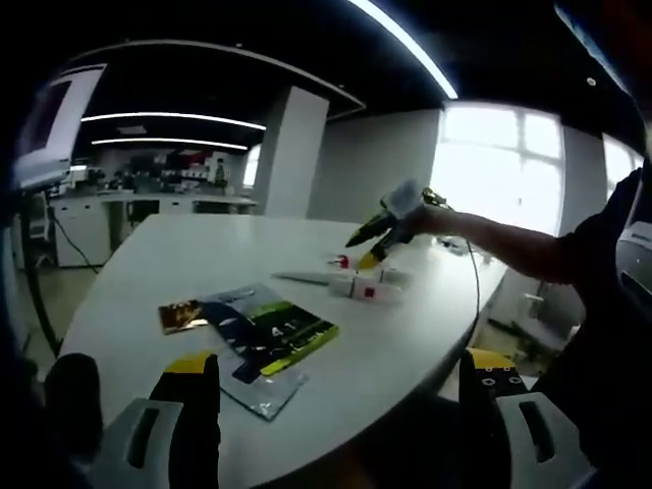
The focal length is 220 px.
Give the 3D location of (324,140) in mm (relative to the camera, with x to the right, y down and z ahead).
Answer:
(-227, -2348, 3927)

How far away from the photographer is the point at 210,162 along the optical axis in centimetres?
443.7

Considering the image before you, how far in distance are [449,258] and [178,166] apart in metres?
5.744

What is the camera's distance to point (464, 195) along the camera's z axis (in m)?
2.192

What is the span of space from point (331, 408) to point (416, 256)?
778 millimetres

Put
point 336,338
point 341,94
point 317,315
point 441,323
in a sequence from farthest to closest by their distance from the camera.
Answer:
point 341,94, point 441,323, point 317,315, point 336,338

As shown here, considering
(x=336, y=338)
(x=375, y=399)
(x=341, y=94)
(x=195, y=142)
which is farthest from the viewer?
(x=195, y=142)

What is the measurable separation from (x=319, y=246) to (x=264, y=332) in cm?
48.7

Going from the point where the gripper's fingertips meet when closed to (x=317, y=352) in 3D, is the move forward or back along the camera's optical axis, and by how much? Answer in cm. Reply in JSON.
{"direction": "forward", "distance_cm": 8.8}

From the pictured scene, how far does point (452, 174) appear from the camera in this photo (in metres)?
2.268

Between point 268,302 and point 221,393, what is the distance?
0.167 meters

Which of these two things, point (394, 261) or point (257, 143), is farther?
point (257, 143)

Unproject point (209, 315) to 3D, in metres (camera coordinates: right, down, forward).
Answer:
(-0.155, 0.072, 0.225)

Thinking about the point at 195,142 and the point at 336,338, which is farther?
the point at 195,142

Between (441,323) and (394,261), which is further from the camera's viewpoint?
(394,261)

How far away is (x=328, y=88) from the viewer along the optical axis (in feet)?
8.140

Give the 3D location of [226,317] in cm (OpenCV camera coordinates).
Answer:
(-13.2, 7.4, 23.1)

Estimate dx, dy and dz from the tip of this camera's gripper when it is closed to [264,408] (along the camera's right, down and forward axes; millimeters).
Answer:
(-53, 67, 6)

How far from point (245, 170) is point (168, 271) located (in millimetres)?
5593

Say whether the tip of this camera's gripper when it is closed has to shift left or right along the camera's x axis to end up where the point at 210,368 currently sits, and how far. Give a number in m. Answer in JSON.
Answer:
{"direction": "left", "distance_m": 0.056}

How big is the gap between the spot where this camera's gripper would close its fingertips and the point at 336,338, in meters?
0.129

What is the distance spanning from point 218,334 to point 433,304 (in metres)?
0.370

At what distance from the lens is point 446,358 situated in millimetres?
231

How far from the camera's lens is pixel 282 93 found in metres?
2.604

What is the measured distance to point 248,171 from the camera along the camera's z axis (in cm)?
486.5

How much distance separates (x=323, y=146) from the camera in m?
3.943

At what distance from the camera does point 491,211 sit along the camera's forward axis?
1955mm
